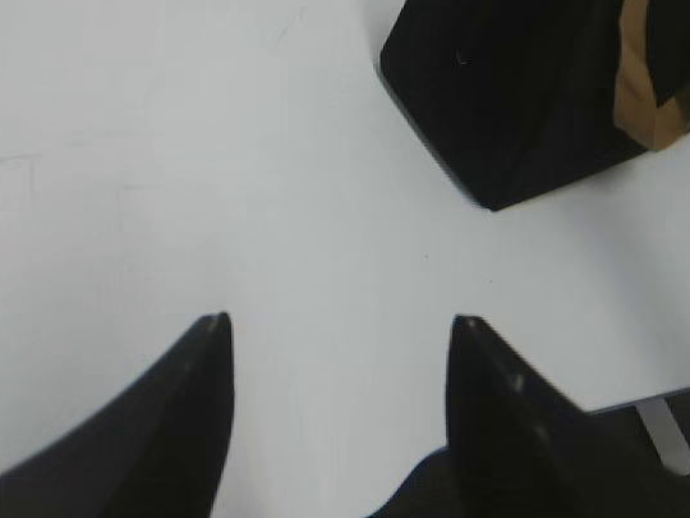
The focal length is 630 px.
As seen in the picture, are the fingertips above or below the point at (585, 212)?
below
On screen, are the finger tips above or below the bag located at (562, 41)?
below
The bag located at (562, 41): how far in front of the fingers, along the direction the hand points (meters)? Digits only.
0.198
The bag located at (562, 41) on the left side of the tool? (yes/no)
no
